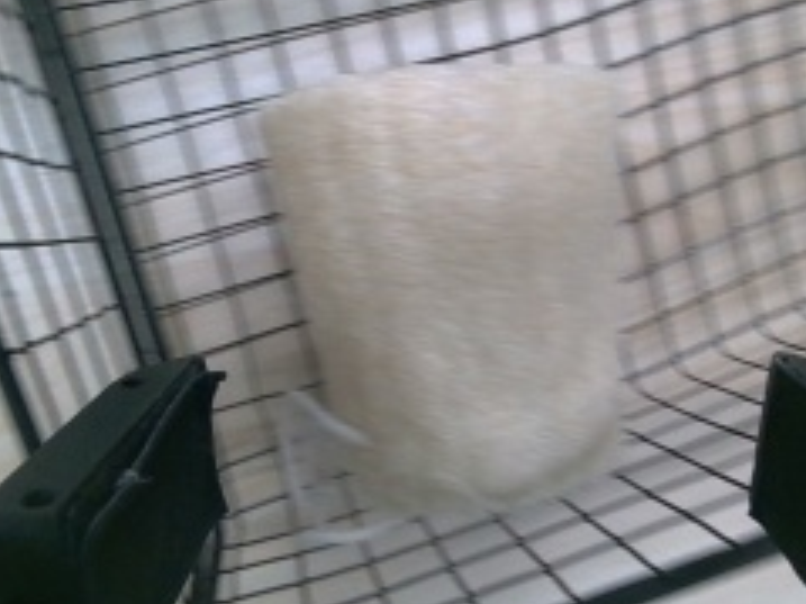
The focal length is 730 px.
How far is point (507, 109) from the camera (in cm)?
11.2
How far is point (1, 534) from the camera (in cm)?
6.2
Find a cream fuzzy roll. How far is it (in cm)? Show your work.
Pixel: (453, 295)
Edges: (434, 64), (475, 504)
Apparent span = √((475 - 434)² + (504 - 64)²) = 442 px
Physical span ≈ 7.0 cm
Depth = focal length · physical span / apparent span = 730 · 7.0 / 442 = 11.6 cm
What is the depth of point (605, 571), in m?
0.203
